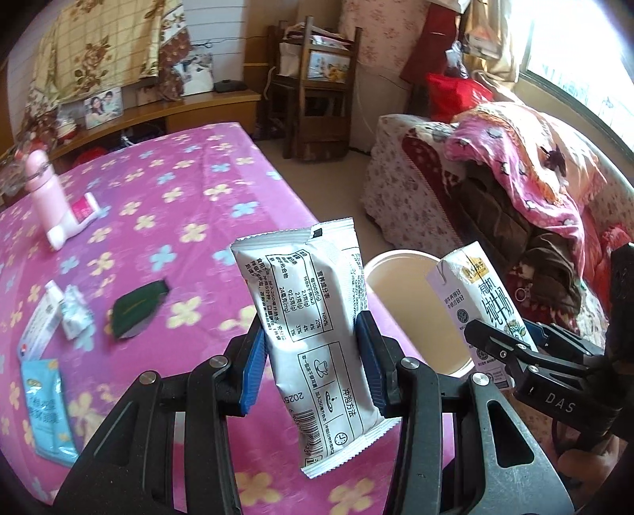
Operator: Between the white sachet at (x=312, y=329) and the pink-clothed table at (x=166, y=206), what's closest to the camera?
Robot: the white sachet
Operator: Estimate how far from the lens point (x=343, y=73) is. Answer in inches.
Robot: 45.8 inches
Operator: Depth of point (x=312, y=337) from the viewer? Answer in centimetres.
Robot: 10.6 centimetres
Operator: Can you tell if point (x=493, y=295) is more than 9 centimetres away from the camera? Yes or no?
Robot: yes
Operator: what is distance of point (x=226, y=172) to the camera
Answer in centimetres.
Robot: 42.6 centimetres
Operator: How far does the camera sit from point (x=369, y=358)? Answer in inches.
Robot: 3.6 inches
